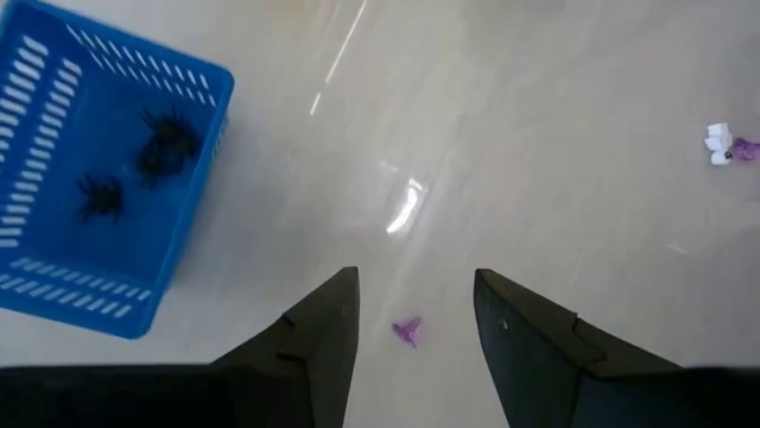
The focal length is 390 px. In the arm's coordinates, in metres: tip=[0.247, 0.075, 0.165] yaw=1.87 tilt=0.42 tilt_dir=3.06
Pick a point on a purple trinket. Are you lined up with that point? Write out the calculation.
Purple trinket: at (407, 331)
Spot straight below the gripper: (359, 253)
Gap right in the picture ~ 0.036 m
Gap up in the picture ~ -0.057 m
Picture right, in the arm's axes = (cos(yaw), sin(yaw)) = (cos(1.87), sin(1.87)) = (-0.295, 0.956)
Picture up, in the arm's axes = (-sin(yaw), cos(yaw)) = (-0.956, -0.295)
Move = gap right * picture right + gap up * picture up = 0.036 * (-0.295, 0.956) + (-0.057) * (-0.956, -0.295) = (0.044, 0.051) m
New position = tip + move = (0.247, 0.075) + (0.044, 0.051) = (0.291, 0.126) m
Length of the move = sqrt(0.044**2 + 0.051**2) = 0.067 m
Lined up (within 0.02 m)? 0.067 >= 0.02, so no
